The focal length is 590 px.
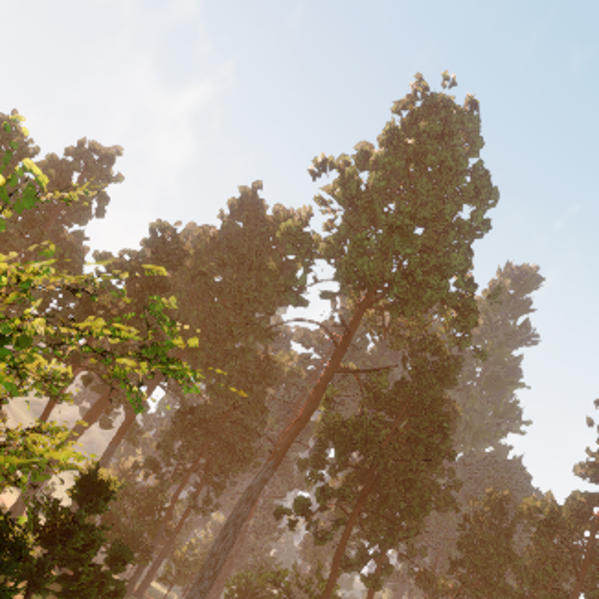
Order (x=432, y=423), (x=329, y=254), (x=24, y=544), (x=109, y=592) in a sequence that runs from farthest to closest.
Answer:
(x=329, y=254) → (x=432, y=423) → (x=109, y=592) → (x=24, y=544)

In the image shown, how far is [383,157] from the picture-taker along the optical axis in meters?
50.7

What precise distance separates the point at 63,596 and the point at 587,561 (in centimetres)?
4431

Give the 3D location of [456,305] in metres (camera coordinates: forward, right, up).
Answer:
(47.98, 13.04, -0.73)

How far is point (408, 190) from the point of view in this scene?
49.5m

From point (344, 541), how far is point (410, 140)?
109 ft

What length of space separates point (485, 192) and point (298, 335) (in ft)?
103

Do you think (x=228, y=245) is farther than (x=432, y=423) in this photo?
Yes

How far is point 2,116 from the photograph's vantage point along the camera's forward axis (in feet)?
151

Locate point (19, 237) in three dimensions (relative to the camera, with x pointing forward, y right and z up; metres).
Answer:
(54.23, -24.70, 5.12)

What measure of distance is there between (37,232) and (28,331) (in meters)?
39.5

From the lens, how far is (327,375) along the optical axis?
158ft

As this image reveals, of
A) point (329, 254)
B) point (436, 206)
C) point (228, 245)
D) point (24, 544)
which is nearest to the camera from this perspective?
point (24, 544)

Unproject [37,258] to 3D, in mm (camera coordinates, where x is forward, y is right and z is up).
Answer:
(46927, -20062, 2905)

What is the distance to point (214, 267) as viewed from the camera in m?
54.6

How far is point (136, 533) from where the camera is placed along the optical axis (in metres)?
44.4

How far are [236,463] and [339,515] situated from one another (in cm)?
1050

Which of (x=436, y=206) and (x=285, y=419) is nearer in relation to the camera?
(x=436, y=206)

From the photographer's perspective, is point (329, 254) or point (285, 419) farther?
point (285, 419)

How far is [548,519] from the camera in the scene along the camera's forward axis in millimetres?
48292

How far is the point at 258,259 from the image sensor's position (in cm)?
5515

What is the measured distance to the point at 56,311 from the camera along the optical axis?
43.2 metres

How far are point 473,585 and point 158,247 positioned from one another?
38.9 metres
